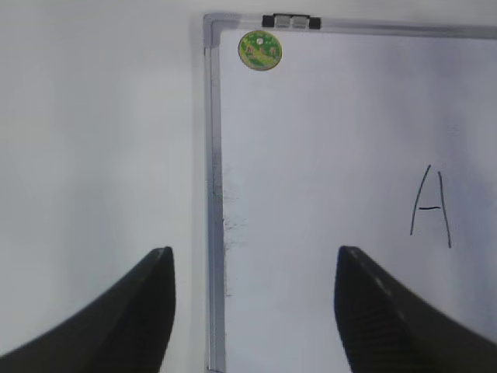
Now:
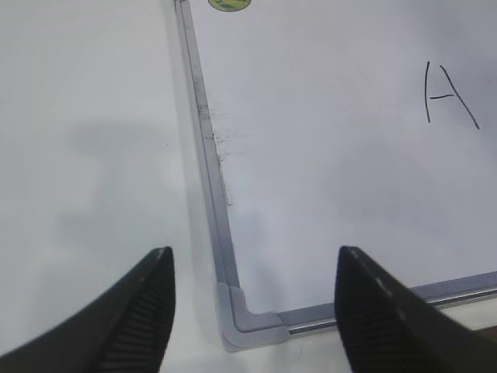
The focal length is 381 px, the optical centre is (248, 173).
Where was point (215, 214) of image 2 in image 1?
[215, 302]
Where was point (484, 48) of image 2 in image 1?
[485, 158]
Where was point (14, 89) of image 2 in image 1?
[40, 139]
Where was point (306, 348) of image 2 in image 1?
out of view
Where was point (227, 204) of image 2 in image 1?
[226, 295]
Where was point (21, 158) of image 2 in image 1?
[50, 222]
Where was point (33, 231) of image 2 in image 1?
[62, 298]
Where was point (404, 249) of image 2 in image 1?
hidden
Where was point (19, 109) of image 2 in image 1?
[46, 164]
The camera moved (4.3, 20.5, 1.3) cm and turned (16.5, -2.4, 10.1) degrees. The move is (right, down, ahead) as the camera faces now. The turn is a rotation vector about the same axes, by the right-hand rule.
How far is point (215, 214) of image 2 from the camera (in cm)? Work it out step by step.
In image 1: (215, 302)
Lens distortion: small
With the camera's turn undone = (215, 302) rotated by (-16.5, 2.4, -10.1) degrees = (265, 444)
Disparity in y = 444 - 214 = 230 px
Pixels from centre = 444 - 173 = 271 px
Depth = (focal length * move down - pixels from centre * move ahead) / disparity = (381 * 20.5 - 271 * 1.3) / 230 = (7810.5 - 352.3) / 230 = 7458.2 / 230 = 32.4 cm
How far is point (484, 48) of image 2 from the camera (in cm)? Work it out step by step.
In image 1: (485, 158)
Lens distortion: small
With the camera's turn undone = (485, 158) rotated by (-16.5, 2.4, -10.1) degrees = (515, 225)
Disparity in y = 225 - 48 = 177 px
Pixels from centre = 225 - 173 = 52 px
Depth = (focal length * move down - pixels from centre * move ahead) / disparity = (381 * 20.5 - 52 * 1.3) / 177 = (7810.5 - 67.6) / 177 = 7742.9 / 177 = 43.7 cm
